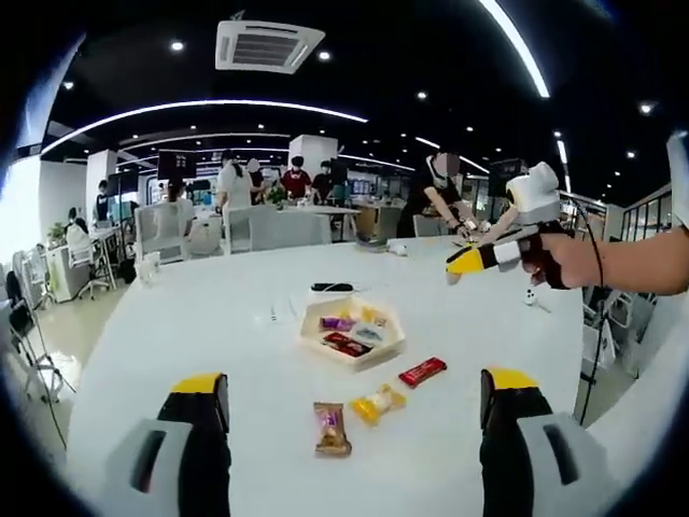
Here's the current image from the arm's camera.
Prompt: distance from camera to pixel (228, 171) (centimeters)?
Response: Pixel (228, 171) sits about 205.5cm away.

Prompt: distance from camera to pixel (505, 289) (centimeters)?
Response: Pixel (505, 289) sits about 73.1cm away.

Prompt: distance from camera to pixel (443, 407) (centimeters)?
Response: Pixel (443, 407) sits about 27.6cm away.

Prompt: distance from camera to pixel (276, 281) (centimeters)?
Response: Pixel (276, 281) sits about 69.4cm away.

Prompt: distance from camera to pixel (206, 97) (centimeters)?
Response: Pixel (206, 97) sits about 234.6cm away.

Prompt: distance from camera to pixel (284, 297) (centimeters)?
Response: Pixel (284, 297) sits about 59.6cm away.

